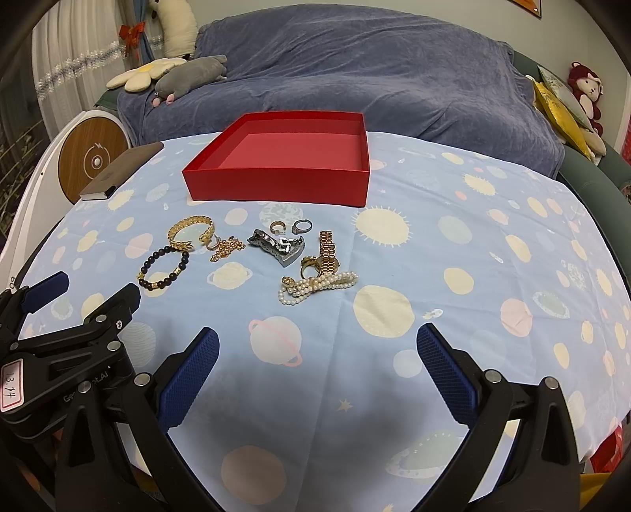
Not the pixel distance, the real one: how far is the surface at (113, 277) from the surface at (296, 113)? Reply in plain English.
The real-world distance between the surface at (113, 277) and the surface at (296, 113) is approximately 41.8 cm.
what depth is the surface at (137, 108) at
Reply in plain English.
The estimated depth of the surface at (137, 108) from the camera is 80.9 cm.
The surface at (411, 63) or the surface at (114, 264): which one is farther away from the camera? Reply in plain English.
Measured from the camera, the farther of the surface at (411, 63) and the surface at (114, 264) is the surface at (411, 63).
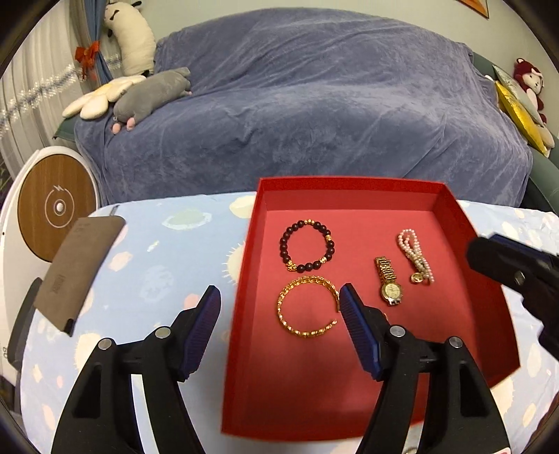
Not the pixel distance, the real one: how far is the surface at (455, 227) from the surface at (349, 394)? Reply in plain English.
The real-world distance between the surface at (455, 227) and the surface at (349, 394) is approximately 21.6 cm.
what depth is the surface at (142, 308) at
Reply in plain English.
The estimated depth of the surface at (142, 308) from the camera is 19.0 cm.
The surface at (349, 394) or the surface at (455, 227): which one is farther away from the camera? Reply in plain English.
Measured from the camera, the farther of the surface at (349, 394) and the surface at (455, 227) is the surface at (455, 227).
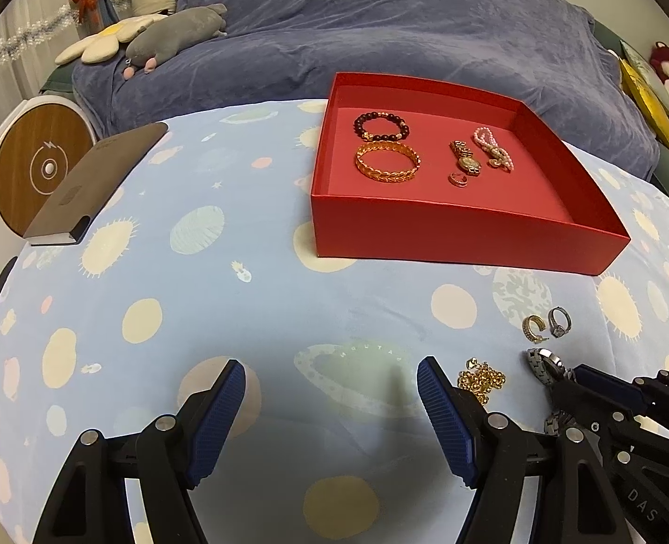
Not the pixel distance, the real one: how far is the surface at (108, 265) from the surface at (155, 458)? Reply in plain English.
The real-world distance between the surface at (108, 265) and the surface at (155, 458) is approximately 20.1 cm.
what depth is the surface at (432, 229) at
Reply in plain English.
The estimated depth of the surface at (432, 229) from the camera is 15.4 cm.
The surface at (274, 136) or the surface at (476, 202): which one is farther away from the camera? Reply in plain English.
Measured from the camera, the farther of the surface at (274, 136) and the surface at (476, 202) is the surface at (274, 136).
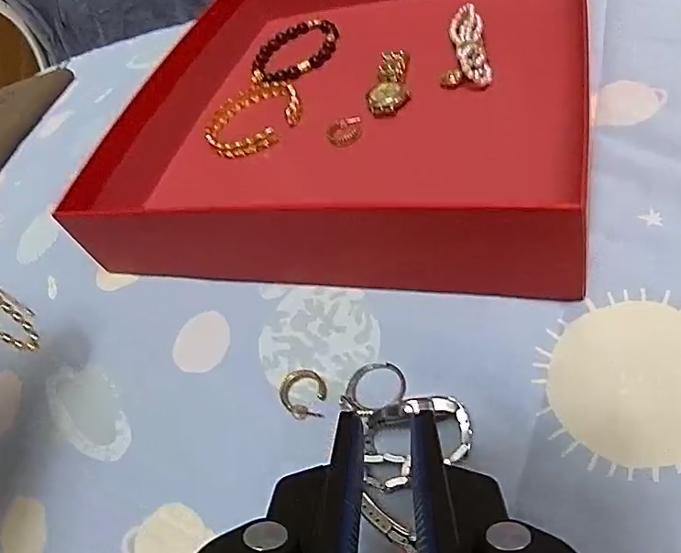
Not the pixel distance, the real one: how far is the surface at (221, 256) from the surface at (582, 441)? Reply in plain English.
The real-world distance between the surface at (221, 256) and the surface at (582, 441) is approximately 15.7 cm.
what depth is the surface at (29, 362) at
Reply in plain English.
The estimated depth of the surface at (29, 362) from the camera is 27.4 cm.
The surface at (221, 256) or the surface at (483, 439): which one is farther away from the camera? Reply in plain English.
Measured from the camera, the farther of the surface at (221, 256) and the surface at (483, 439) is the surface at (221, 256).
